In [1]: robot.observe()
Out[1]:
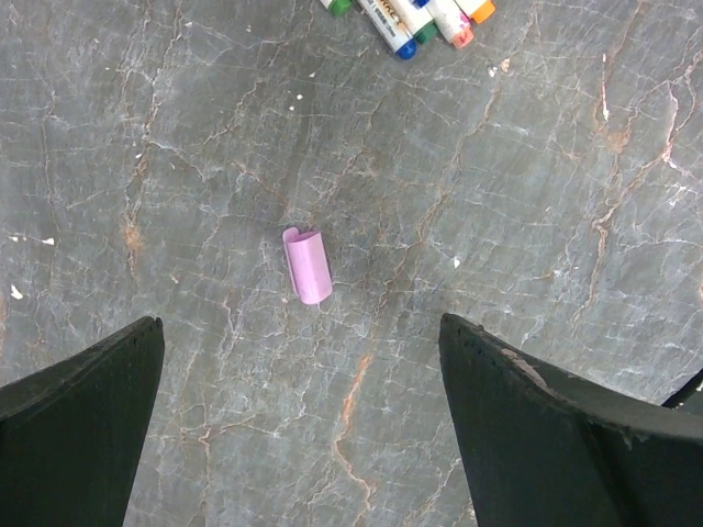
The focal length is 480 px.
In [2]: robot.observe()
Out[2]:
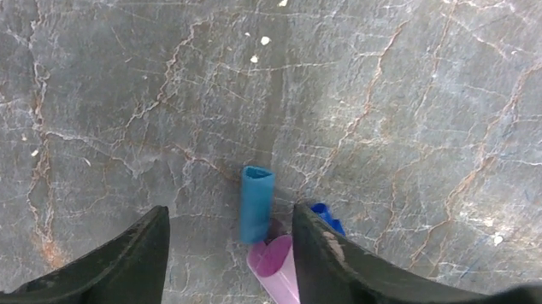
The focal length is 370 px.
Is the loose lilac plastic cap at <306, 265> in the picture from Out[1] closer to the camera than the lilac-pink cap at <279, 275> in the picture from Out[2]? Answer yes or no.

no

